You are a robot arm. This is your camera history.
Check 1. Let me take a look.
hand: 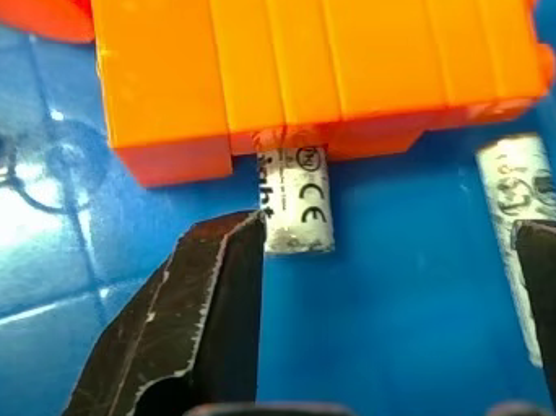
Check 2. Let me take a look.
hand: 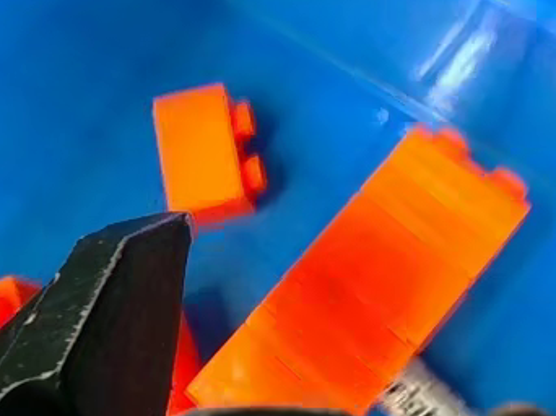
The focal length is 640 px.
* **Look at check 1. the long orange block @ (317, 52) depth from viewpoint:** 105 mm.
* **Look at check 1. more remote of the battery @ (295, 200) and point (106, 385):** The battery @ (295, 200).
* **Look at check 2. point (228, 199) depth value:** 155 mm.
